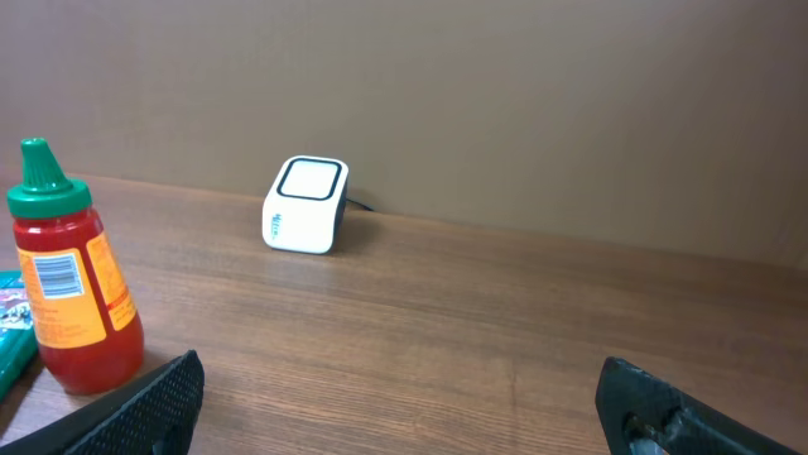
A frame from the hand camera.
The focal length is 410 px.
Question: Looking at the image, how far left or right of the fingertips is the bottle at (89, 329)? Give it in cm. Answer in a sentence.
Answer: It's 21.0 cm to the left.

Question: How far forward is the bottle at (89, 329), measured from the fingertips along where the gripper points? Give it in cm. Tell me briefly.
Answer: Estimated 14.6 cm.

